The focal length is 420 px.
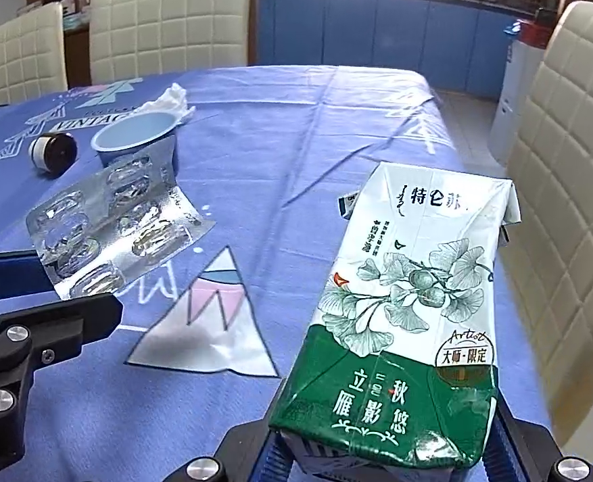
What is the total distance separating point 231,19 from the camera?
78.2cm

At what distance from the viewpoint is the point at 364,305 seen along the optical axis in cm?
10.3

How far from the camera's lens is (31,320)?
11.1cm

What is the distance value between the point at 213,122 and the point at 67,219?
13.38 inches

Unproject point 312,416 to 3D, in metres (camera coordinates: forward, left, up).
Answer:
(0.086, -0.002, -0.038)

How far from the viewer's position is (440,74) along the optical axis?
2.820m

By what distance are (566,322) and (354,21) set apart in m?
2.883

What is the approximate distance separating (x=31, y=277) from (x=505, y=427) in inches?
6.81

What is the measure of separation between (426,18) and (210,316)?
9.930ft

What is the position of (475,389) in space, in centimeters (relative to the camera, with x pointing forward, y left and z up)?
(8.3, -4.0, -3.3)

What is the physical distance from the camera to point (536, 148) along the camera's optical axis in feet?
1.669

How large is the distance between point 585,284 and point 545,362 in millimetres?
136

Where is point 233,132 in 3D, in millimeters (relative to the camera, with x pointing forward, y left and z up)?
(444, 71, 118)

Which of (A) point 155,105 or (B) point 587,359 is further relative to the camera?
(A) point 155,105

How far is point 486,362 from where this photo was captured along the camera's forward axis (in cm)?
8.7

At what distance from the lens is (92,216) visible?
0.522ft

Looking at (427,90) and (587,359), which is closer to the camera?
(587,359)

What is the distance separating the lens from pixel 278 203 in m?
0.326

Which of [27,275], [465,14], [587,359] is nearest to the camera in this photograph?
[27,275]

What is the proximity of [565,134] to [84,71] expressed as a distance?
1.781 m

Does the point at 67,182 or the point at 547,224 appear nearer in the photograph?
the point at 67,182

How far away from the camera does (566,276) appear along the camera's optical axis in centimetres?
41.1

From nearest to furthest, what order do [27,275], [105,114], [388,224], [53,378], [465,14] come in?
[388,224], [27,275], [53,378], [105,114], [465,14]
